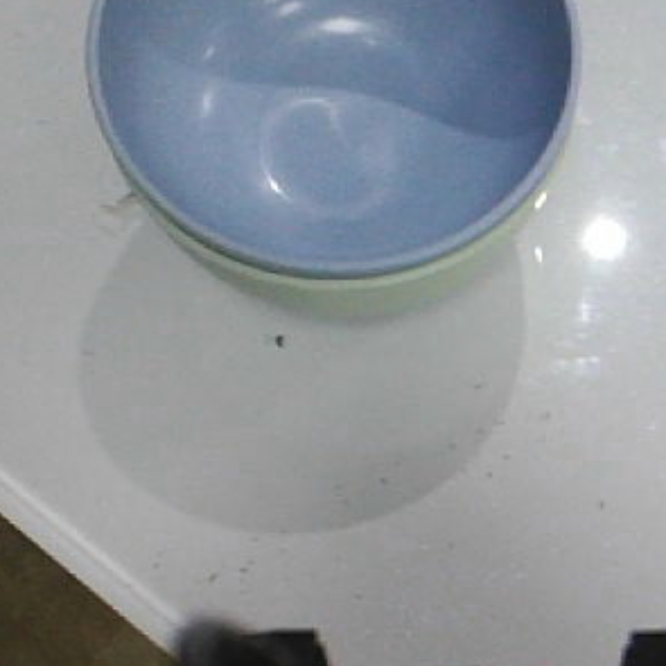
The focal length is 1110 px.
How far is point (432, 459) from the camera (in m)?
0.338
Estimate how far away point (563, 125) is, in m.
0.305
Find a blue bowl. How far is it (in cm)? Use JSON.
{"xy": [333, 82], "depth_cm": 36.8}
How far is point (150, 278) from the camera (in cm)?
36.2
